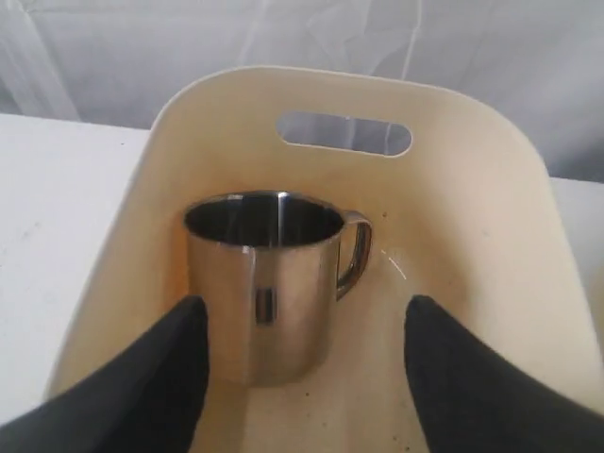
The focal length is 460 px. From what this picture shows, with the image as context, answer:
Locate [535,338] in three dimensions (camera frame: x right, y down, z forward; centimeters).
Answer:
(10.0, 5.6, 19.9)

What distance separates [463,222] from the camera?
268 millimetres

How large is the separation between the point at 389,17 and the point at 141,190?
0.852 feet

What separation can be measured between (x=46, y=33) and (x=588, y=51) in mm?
450

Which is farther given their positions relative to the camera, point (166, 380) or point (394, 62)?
point (394, 62)

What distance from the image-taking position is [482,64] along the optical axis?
39.6cm

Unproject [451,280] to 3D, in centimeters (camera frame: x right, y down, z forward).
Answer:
(9.2, 4.6, 28.5)

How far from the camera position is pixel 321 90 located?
24.9cm

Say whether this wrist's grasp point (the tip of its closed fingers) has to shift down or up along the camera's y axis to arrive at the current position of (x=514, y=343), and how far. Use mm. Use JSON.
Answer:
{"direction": "down", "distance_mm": 31}

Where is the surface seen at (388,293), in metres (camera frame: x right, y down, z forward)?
(0.064, 0.064, 0.338)

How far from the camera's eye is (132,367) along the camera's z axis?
8.3 cm

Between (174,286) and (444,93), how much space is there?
0.17 metres

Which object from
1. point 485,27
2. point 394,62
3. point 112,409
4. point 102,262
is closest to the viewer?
point 112,409

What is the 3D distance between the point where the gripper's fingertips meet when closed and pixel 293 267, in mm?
83

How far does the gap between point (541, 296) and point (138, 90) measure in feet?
1.28

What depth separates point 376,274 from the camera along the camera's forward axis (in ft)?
1.13

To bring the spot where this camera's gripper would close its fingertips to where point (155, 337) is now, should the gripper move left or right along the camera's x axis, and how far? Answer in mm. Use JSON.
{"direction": "left", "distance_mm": 31}

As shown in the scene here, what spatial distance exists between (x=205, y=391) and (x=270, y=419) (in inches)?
7.26

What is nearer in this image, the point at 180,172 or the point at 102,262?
the point at 102,262

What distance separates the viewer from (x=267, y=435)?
0.27 meters

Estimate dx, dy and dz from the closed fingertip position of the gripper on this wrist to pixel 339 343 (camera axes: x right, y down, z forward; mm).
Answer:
(24, 61, 192)

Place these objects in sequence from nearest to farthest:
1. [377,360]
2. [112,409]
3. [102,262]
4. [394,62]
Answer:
[112,409] → [102,262] → [377,360] → [394,62]

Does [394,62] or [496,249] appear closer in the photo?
[496,249]

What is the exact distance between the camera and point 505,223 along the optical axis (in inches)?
9.12

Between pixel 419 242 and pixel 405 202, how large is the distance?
3.1 cm

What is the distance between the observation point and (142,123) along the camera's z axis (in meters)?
0.49

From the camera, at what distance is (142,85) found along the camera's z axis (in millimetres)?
444
